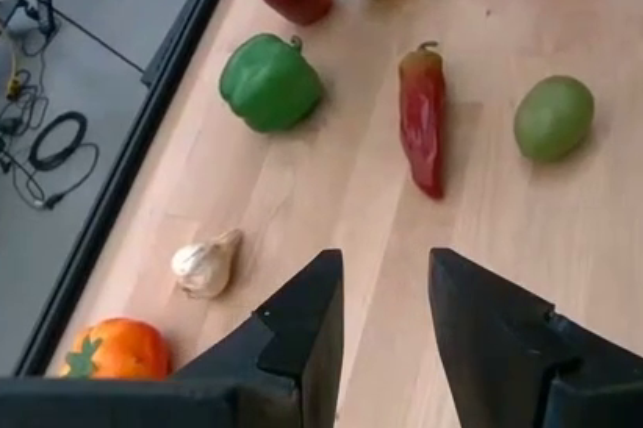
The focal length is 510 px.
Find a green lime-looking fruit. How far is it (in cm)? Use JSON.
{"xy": [553, 117], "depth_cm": 33.6}
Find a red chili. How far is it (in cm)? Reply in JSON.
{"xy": [423, 117], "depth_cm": 38.6}
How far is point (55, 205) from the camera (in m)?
1.989
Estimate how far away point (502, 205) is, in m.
0.364
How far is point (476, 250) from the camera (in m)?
0.359
